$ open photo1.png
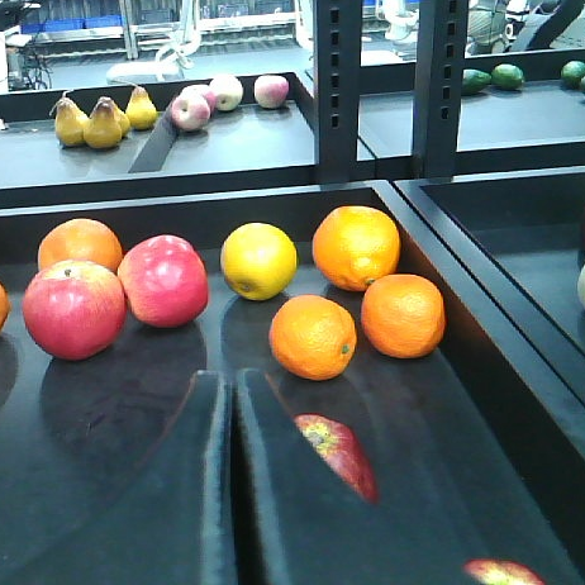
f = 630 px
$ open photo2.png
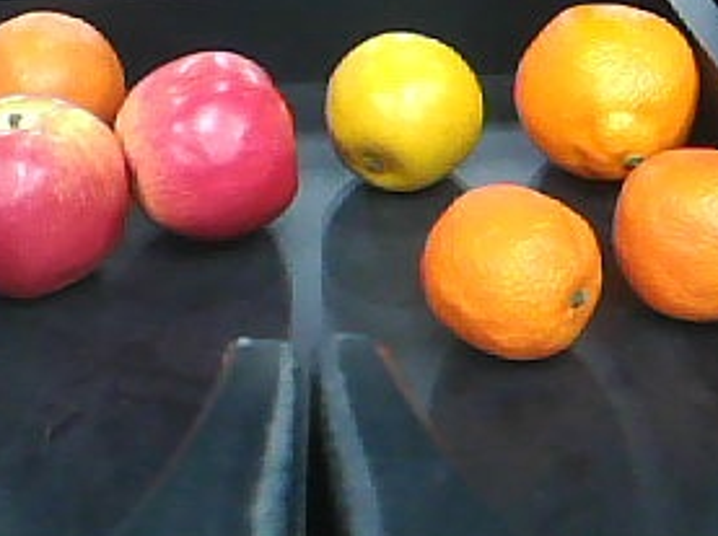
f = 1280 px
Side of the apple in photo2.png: left.
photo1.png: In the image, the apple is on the left.
